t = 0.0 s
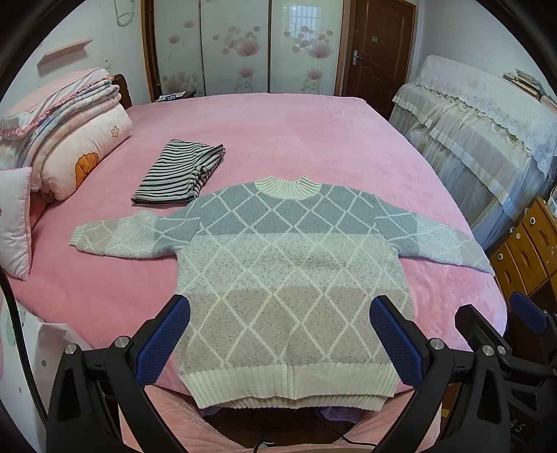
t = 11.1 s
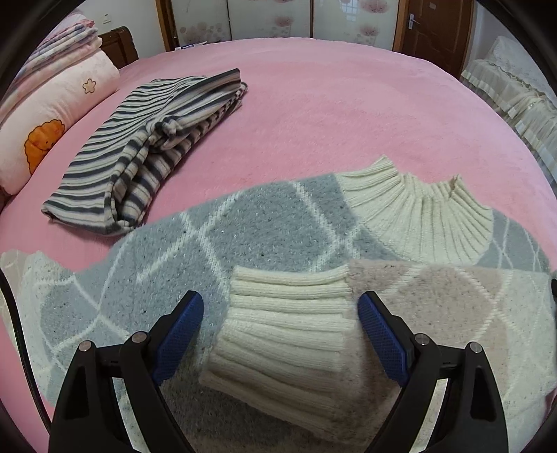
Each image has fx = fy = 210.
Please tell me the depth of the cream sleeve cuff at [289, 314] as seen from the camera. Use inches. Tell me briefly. I'd say 4 inches.
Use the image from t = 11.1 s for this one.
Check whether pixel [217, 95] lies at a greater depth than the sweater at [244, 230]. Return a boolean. true
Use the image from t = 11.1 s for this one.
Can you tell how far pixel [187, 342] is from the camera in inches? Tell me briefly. Maybe 3 inches.
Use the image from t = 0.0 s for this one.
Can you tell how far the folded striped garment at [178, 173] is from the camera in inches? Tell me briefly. About 22 inches.
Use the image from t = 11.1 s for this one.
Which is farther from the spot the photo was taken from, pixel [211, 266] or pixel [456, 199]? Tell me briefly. Pixel [456, 199] is deeper.
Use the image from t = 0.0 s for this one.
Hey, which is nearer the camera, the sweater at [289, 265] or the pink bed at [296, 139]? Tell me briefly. The nearer one is the sweater.
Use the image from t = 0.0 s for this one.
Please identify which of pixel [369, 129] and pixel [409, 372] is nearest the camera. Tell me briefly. Pixel [409, 372], by the look of it.
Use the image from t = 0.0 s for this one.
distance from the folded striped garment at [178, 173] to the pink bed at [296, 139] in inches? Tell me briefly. About 18 inches apart.
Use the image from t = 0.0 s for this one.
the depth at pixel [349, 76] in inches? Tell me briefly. 83 inches from the camera.
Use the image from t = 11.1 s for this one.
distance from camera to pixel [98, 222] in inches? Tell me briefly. Its depth is about 5 inches.
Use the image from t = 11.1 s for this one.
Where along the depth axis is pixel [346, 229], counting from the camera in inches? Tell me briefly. That's 5 inches.
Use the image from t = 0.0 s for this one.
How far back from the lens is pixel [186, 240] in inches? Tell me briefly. 16 inches or so.
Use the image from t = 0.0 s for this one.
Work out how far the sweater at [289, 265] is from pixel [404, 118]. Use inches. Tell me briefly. Somewhere around 74 inches.
